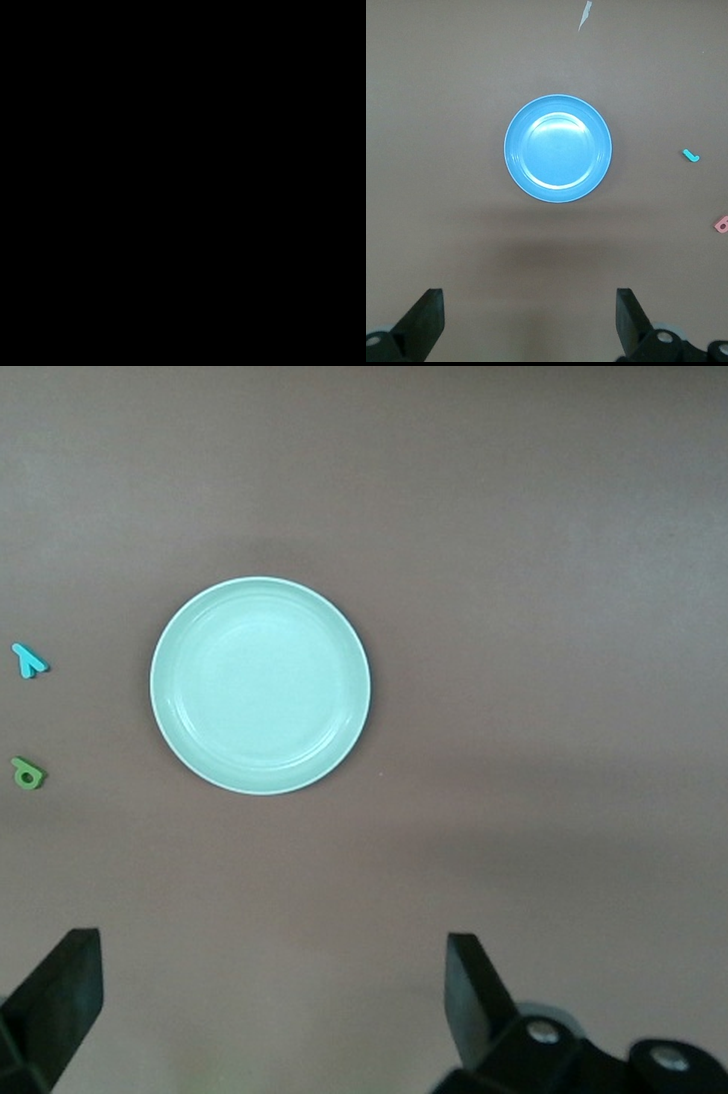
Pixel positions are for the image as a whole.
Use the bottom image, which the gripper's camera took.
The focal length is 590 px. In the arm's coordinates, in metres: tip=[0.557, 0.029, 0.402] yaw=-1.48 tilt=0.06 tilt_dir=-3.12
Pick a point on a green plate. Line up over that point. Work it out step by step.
Green plate: pixel (258, 686)
Where the gripper would land: (303, 721)
Offset right in the image ≈ -0.042 m
Offset up in the image ≈ 0.033 m
Image right, in the arm's axes = (cos(yaw), sin(yaw)) = (cos(-1.48), sin(-1.48)) = (0.091, -0.996)
Image up, in the arm's axes = (-sin(yaw), cos(yaw)) = (0.996, 0.091)
Move = offset right · image right + offset up · image up = -0.042 · (0.091, -0.996) + 0.033 · (0.996, 0.091) = (0.029, 0.045) m
Goal = tip + move = (0.557, 0.029) + (0.029, 0.045) = (0.586, 0.074) m
Length of the move = √(0.029² + 0.045²) = 0.054 m
Lined up before moving (within 0.02 m)? 0.054 ≥ 0.02, so no
